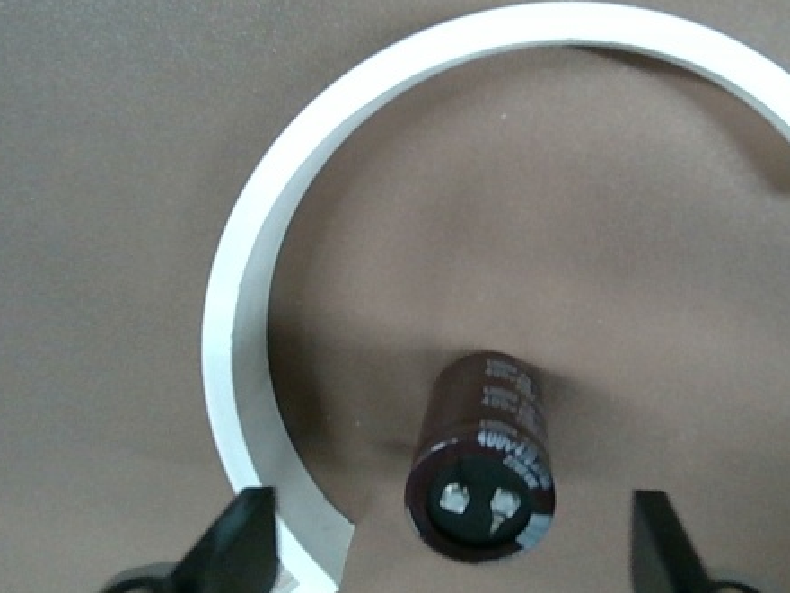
How should I move — left/right, up/down — so the gripper aims at the white clamp @ <458, 44> (millimetres)?
Right 3 mm, then up 110 mm
Compute the x-y correction (gripper frame, no approach) needed to point the gripper at the capacitor @ <487, 460>. [millimetres]
Right 8 mm, then up 29 mm
